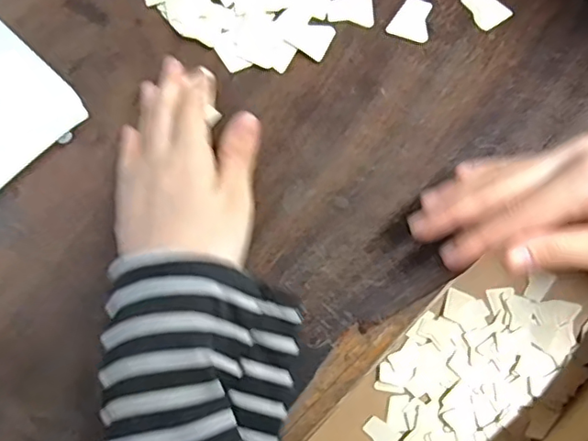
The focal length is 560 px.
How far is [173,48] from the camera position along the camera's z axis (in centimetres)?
39.4

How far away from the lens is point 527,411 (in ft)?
1.433

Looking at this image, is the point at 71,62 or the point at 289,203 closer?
the point at 289,203

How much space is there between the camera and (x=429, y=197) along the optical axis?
0.300 meters

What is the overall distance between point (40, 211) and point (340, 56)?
0.208 m

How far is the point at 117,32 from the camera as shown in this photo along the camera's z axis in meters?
0.405

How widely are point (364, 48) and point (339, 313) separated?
174 millimetres

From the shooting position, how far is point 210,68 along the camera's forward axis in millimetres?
384

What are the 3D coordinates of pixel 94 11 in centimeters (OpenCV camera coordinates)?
(-12.8, -13.8, 41.2)

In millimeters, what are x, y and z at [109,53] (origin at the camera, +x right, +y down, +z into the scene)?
(-116, -108, 401)

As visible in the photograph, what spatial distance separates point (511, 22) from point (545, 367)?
281mm

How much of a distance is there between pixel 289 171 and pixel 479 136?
119mm

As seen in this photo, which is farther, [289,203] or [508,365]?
[508,365]

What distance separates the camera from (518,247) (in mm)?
258

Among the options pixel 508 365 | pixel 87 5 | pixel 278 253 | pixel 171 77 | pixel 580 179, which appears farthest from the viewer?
pixel 508 365

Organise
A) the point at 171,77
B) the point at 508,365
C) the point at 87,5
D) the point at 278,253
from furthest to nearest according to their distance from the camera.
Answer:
the point at 508,365, the point at 87,5, the point at 171,77, the point at 278,253

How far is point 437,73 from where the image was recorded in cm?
35.7

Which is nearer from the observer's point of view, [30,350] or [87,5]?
[30,350]

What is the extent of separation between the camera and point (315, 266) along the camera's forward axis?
33.3 centimetres

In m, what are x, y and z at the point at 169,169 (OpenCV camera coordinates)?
(-0.065, -0.027, 0.324)

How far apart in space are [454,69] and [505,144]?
61 mm

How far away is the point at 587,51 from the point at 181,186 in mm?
266

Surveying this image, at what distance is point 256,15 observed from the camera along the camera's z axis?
387 millimetres
